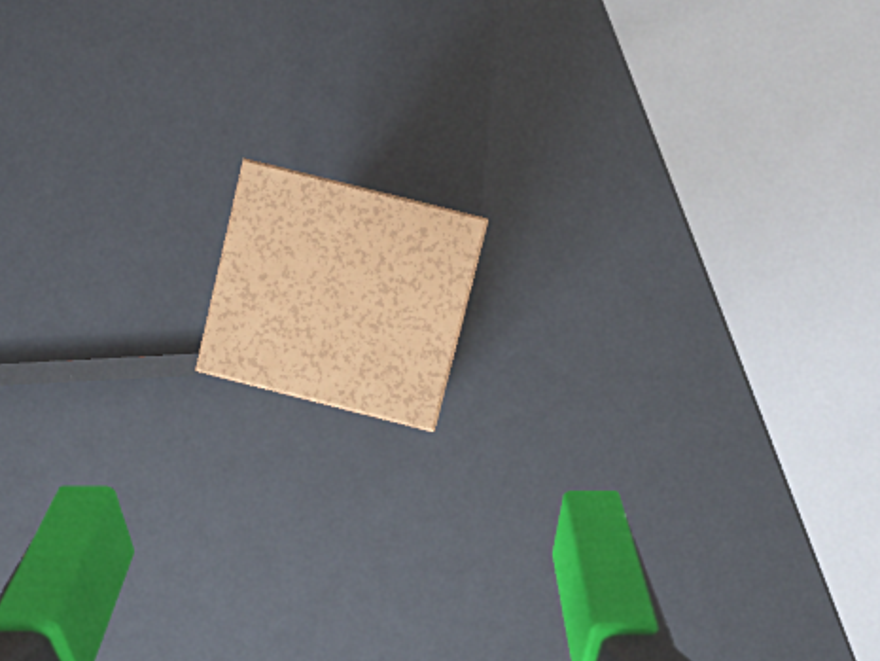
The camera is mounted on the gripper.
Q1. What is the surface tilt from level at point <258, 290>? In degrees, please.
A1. 0°

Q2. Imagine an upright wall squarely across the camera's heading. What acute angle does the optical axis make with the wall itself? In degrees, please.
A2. 1°

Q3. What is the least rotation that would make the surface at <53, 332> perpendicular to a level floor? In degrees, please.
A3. 90°

